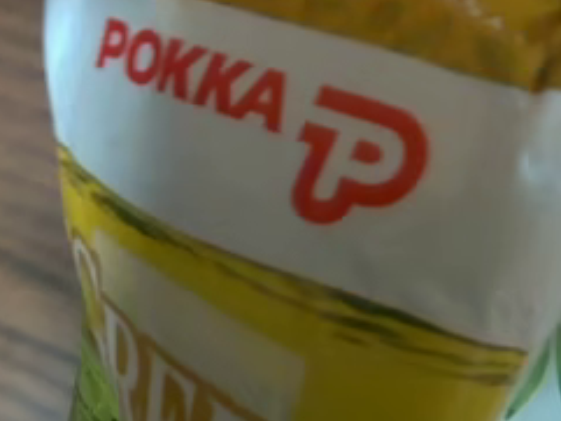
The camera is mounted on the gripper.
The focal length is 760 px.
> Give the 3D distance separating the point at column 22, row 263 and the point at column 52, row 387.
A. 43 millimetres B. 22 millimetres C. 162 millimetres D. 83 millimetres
B
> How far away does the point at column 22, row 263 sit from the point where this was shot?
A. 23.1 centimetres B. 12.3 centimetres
B
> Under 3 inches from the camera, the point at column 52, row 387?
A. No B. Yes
A
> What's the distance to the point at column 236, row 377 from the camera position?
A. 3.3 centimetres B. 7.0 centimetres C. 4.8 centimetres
B
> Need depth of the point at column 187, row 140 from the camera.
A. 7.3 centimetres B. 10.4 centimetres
A
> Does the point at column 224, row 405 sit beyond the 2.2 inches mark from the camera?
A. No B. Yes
B
